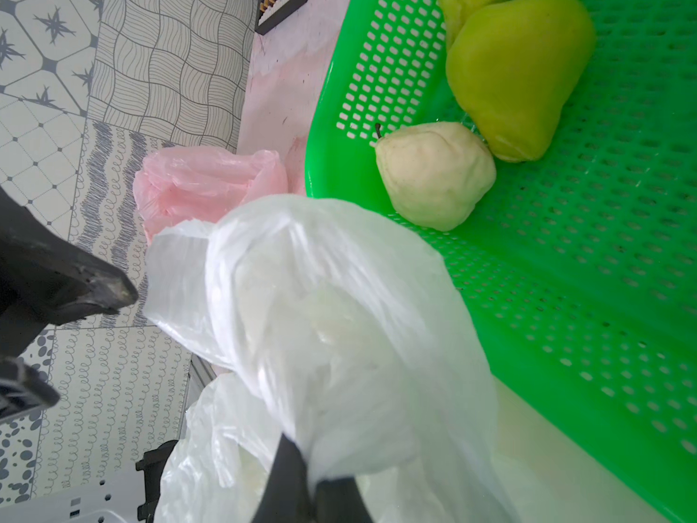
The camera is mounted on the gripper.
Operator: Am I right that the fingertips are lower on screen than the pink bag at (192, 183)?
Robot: yes
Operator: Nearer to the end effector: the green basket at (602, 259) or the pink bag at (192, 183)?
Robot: the green basket
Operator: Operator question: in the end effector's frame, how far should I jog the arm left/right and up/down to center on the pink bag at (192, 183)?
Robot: 5.6in to the left, 1.3in down
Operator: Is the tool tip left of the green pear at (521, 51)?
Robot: yes
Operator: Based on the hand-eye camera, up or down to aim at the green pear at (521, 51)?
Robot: up
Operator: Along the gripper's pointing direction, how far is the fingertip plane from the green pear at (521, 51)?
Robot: 5.2in
